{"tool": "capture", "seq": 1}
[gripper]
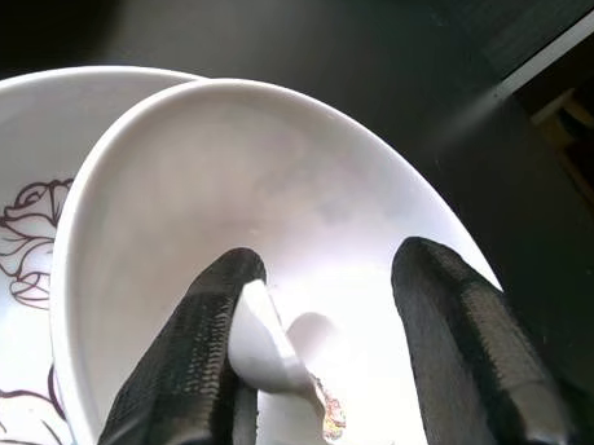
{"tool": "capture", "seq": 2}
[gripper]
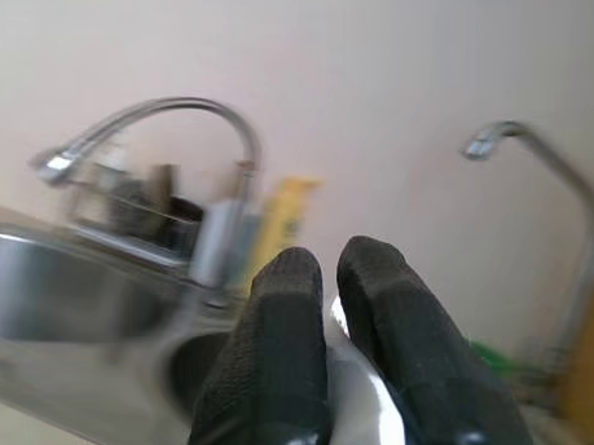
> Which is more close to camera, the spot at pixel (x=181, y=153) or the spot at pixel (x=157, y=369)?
the spot at pixel (x=157, y=369)
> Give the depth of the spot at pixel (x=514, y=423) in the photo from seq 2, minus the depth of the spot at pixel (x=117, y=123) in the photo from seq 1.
-5.7 centimetres
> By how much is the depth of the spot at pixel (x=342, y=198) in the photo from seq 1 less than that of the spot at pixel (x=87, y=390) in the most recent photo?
17.1 centimetres
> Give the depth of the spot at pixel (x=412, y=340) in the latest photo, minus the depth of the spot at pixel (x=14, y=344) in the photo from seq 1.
-4.7 centimetres
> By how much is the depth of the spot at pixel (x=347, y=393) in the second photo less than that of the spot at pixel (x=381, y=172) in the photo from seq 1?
11.1 centimetres
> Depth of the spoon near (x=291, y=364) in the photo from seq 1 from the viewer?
6.7 centimetres
